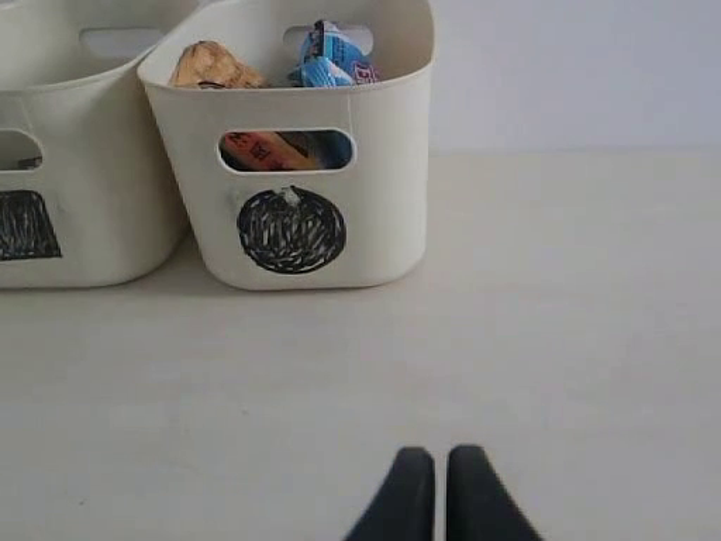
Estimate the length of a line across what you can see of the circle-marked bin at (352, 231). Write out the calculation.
Real size ≈ 15.8 cm
Edge pixels: (165, 145), (427, 145)
Size in pixels = 427 - 165 = 262 px
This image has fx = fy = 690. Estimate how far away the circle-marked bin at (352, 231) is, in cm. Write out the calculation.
Distance from the camera = focal length × real size / size in pixels = 690 × 15.8 / 262 = 41.6 cm
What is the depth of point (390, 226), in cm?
45.4
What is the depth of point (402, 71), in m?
0.591
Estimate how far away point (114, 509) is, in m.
0.332
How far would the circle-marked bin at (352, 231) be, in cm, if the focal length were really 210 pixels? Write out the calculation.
Distance from the camera = focal length × real size / size in pixels = 210 × 15.8 / 262 = 12.7 cm
